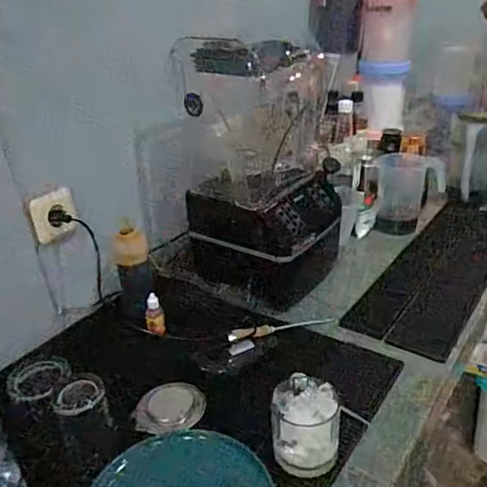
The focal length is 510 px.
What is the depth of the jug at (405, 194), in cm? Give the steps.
Opposite edges: (405, 153), (405, 235)
True size ≈ 19.9 cm
Size in pixels = 235 − 153 = 82 px
Distance from the camera = focal length × true size ÷ size in pixels = 510 × 19.9 ÷ 82 = 123.8 cm
